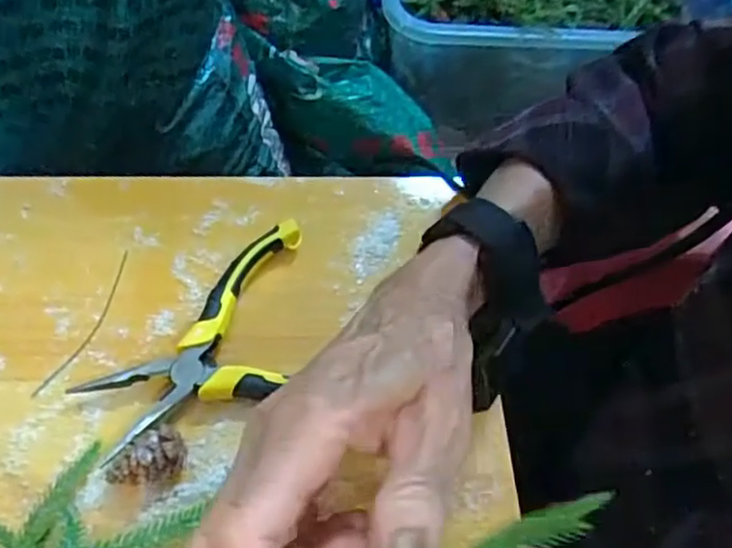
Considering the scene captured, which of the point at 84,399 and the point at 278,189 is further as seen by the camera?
the point at 278,189

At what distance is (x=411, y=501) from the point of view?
210 millimetres

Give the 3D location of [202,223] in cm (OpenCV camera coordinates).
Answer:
(-9.4, -2.9, 39.5)

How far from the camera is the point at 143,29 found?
20.22 inches

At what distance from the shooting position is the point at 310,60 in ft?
2.55

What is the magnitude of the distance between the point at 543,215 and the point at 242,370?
0.526ft

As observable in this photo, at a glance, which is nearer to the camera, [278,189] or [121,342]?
[121,342]

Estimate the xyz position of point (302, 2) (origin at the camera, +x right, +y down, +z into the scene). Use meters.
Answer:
(-0.070, -0.297, 0.753)

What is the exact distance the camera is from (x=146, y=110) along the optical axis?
22.38 inches

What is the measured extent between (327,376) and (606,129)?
19.9 cm

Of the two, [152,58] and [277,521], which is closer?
[277,521]

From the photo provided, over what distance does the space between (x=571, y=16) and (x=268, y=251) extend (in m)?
0.71

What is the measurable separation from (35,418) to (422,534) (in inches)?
8.47

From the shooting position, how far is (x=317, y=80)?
74.4 cm

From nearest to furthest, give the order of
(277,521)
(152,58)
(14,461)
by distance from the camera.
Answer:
(277,521), (14,461), (152,58)

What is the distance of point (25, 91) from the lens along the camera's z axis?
51.5 centimetres

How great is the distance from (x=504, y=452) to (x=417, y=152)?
0.49 meters

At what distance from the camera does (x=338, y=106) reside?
2.406ft

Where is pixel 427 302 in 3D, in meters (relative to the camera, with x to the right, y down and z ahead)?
(0.023, 0.011, 0.269)

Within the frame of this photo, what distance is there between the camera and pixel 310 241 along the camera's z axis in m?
0.39

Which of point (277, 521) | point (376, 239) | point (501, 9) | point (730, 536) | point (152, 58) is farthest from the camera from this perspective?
point (501, 9)

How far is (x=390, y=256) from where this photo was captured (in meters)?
0.39

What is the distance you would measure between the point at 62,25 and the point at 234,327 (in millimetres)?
298
